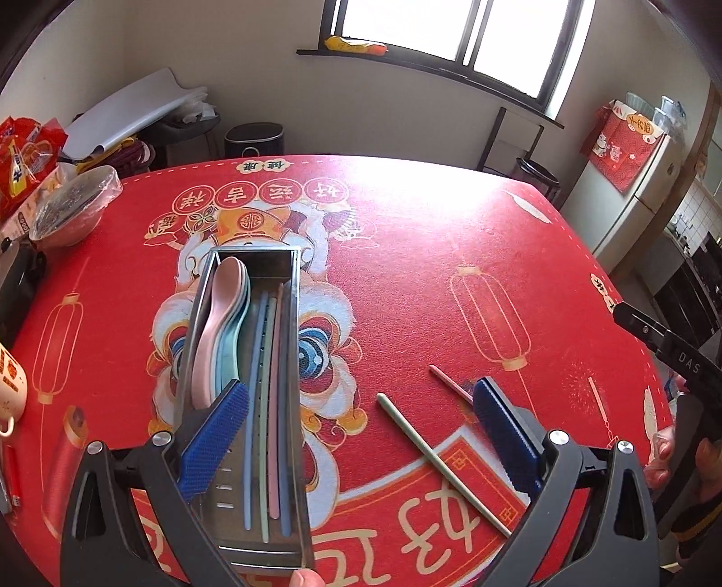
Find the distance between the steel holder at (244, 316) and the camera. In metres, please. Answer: Approximately 0.243 meters
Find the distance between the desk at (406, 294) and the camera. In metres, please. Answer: Approximately 0.312 meters
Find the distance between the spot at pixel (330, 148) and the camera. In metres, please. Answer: Approximately 1.134 meters
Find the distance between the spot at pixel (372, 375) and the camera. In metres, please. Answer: Approximately 0.247 meters
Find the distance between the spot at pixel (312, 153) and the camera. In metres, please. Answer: Approximately 1.137 meters
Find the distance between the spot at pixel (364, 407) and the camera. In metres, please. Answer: Approximately 0.227 meters
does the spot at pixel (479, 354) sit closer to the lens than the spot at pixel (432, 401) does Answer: No
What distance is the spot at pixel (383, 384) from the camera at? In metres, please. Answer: Approximately 0.242 meters
